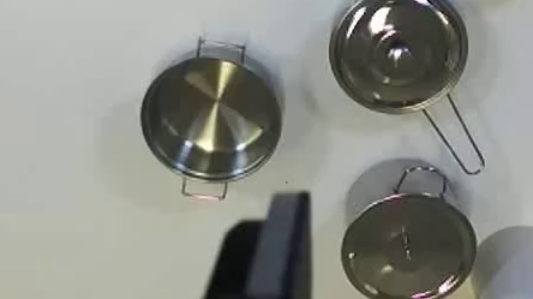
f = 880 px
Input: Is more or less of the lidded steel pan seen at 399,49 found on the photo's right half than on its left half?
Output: more
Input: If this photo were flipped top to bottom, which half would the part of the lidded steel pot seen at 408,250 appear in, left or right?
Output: right
